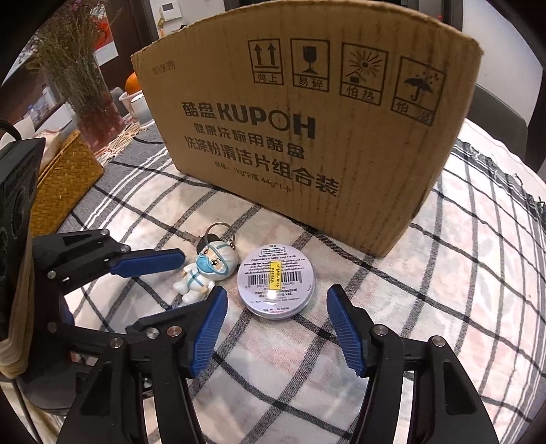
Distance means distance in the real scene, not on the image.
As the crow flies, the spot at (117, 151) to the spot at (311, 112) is 41.4 cm.
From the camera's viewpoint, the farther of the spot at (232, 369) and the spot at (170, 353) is the spot at (232, 369).
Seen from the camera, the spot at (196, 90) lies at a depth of 10.2 cm.
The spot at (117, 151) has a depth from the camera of 30.6 cm.
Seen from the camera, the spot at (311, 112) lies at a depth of 8.1 cm.
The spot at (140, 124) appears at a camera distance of 32.9 cm.
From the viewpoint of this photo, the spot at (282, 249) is 13.9 cm away.
